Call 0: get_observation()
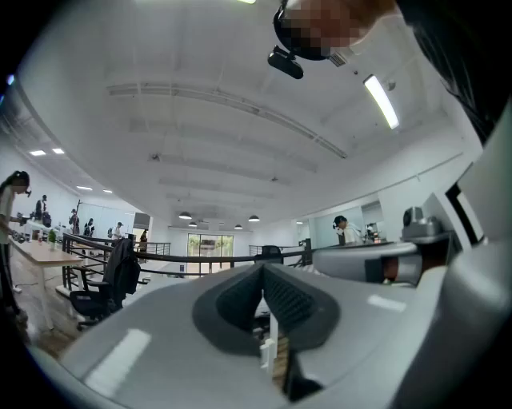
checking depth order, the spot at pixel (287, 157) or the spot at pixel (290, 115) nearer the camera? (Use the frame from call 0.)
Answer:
the spot at pixel (290, 115)
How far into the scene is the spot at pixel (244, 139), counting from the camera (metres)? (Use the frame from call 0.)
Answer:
2.64 m
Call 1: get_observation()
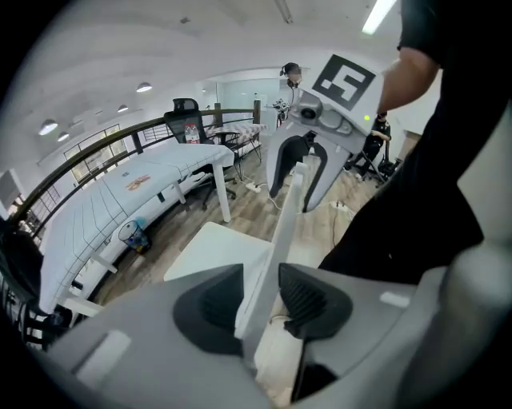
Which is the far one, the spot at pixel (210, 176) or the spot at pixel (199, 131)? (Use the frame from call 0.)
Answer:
the spot at pixel (210, 176)
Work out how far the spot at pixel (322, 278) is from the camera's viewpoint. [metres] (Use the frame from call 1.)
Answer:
0.06 m
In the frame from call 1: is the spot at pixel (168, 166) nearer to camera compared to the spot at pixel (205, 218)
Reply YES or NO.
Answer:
YES
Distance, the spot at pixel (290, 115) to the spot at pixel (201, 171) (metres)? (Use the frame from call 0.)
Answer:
2.95 m
